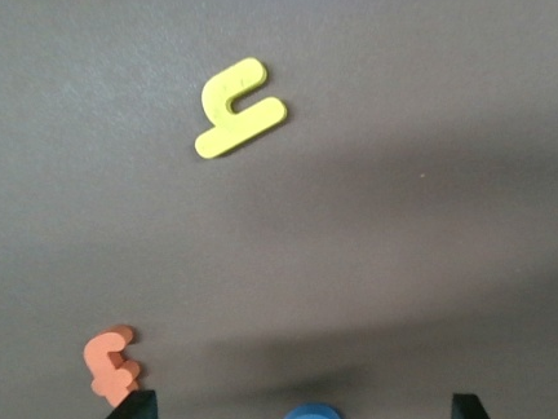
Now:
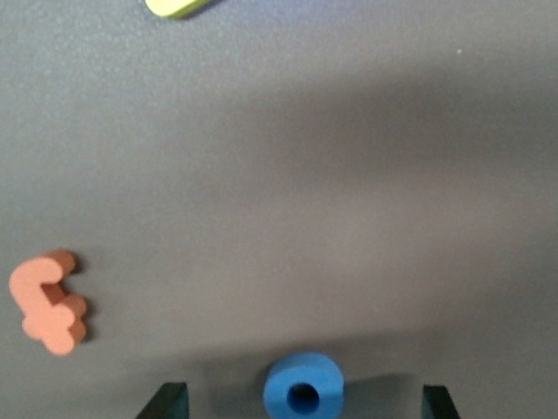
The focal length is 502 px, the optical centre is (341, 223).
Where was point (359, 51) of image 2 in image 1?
[349, 177]
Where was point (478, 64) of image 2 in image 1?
[436, 184]
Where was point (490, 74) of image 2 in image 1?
[445, 191]
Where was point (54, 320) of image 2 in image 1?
[116, 380]
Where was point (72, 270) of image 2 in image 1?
[131, 341]
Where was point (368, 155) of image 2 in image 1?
[357, 251]
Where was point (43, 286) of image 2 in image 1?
[109, 354]
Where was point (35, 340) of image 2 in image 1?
[100, 397]
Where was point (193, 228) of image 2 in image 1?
[224, 307]
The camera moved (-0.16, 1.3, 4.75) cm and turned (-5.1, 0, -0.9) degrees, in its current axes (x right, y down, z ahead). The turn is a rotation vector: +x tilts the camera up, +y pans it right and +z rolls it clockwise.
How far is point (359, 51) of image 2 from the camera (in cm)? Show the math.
In image 1: (349, 177)
Lens distortion: small
With the camera's turn undone = (349, 177) rotated by (5.1, 0, 0.9) degrees = (350, 132)
Disparity in y = 132 - 51 = 81 px
Pixels from centre = 132 - 223 = -91 px
Depth = (focal length * move down - pixels from centre * move ahead) / disparity = (502 * 1.3 - (-91) * 4.75) / 81 = (652.6 - (-432.25)) / 81 = 1084.85 / 81 = 13.4 cm
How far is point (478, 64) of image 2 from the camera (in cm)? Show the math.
In image 1: (436, 184)
Lens distortion: small
With the camera's turn undone = (436, 184) rotated by (5.1, 0, 0.9) degrees = (438, 140)
Disparity in y = 140 - 64 = 76 px
Pixels from centre = 140 - 223 = -83 px
Depth = (focal length * move down - pixels from centre * move ahead) / disparity = (502 * 1.3 - (-83) * 4.75) / 76 = (652.6 - (-394.25)) / 76 = 1046.85 / 76 = 13.8 cm
